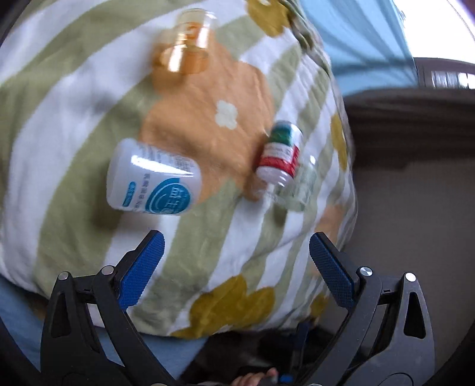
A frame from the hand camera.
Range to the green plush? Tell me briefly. I'd need a view that shows the green plush, and this one doesn't.
